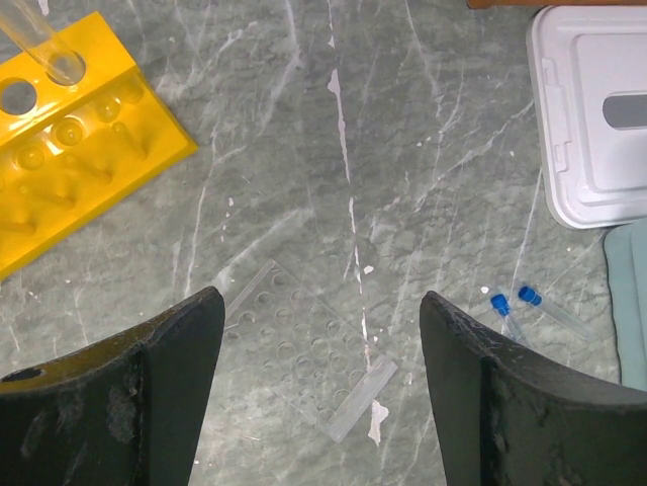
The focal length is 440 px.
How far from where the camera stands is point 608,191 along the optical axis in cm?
40.3

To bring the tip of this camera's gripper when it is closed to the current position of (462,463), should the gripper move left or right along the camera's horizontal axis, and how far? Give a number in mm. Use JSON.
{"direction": "right", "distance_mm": 32}

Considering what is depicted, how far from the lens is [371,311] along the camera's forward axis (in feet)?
1.236

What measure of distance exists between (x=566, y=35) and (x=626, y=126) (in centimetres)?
10.4

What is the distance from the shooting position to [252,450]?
355mm

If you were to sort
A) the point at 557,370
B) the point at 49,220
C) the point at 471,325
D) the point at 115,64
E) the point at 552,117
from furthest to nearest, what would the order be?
the point at 552,117, the point at 49,220, the point at 115,64, the point at 471,325, the point at 557,370

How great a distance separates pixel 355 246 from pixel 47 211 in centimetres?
23.8

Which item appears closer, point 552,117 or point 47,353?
point 47,353

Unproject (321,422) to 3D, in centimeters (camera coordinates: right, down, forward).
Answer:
(-0.1, 15.1, 36.5)

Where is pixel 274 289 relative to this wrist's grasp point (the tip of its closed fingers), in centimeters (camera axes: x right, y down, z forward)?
(-3.9, 2.0, 21.4)

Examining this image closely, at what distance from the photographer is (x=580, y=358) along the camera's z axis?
40.8 cm

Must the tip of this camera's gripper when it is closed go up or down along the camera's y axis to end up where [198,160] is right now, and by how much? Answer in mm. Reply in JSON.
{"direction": "up", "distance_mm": 85}

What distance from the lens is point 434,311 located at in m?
0.126

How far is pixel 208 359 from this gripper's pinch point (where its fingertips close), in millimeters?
41

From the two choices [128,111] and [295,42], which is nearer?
[128,111]

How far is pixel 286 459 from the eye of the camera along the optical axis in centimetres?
36.0

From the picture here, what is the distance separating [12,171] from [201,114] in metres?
0.142

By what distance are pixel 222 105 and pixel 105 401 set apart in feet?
1.064

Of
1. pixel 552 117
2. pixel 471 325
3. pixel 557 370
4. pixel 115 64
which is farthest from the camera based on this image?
pixel 552 117

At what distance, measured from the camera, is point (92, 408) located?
0.071 m

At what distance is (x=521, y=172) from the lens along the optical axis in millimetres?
406

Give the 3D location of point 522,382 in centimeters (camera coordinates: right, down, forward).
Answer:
(3.3, 2.3, 7.1)

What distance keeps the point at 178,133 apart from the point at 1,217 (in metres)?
0.139

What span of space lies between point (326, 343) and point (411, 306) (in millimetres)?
83

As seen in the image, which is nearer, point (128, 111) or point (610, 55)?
point (128, 111)

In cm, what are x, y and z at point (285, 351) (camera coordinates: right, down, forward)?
(-3.1, 9.0, 36.3)

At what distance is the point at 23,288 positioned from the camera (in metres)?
0.334
